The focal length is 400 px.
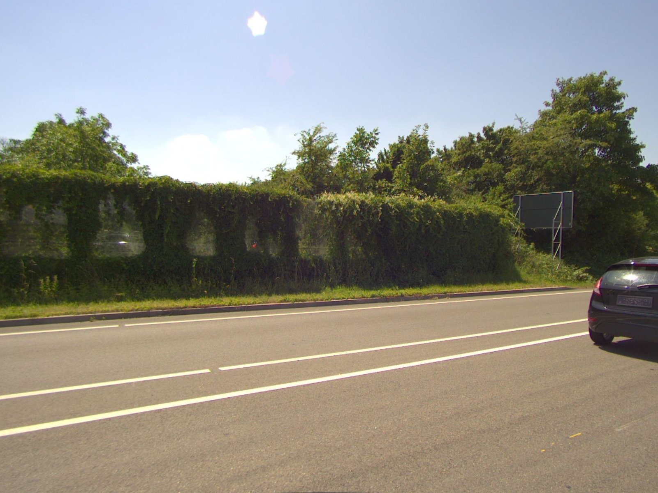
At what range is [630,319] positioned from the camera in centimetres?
468

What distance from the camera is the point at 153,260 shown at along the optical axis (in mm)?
11243

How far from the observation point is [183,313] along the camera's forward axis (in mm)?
8375

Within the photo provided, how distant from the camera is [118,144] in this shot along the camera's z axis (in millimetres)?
27605

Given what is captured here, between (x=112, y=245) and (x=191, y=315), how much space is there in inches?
180

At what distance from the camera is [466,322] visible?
26.5 feet

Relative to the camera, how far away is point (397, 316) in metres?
8.73

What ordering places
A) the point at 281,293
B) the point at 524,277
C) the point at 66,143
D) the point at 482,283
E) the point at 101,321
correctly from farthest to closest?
the point at 66,143 → the point at 524,277 → the point at 482,283 → the point at 281,293 → the point at 101,321

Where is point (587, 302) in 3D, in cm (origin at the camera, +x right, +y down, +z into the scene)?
(362, 75, 571)

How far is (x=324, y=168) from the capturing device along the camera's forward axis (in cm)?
2298

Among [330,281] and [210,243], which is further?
[330,281]

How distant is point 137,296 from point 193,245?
2.98m

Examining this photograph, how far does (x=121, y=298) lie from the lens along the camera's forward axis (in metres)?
9.36

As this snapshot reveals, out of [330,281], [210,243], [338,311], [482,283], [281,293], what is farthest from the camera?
[482,283]

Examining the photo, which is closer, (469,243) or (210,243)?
(210,243)

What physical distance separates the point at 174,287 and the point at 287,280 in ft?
10.9

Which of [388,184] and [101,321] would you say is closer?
[101,321]

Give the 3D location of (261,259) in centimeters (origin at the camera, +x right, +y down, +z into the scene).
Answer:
(-212, 41, 1267)

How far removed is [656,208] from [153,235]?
1739 inches

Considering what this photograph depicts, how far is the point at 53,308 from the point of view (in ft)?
25.5

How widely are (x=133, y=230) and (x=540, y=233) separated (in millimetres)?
24854

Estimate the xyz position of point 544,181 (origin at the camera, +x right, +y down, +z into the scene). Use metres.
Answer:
(13.02, -3.76, 24.62)

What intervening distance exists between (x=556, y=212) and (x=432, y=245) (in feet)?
28.7
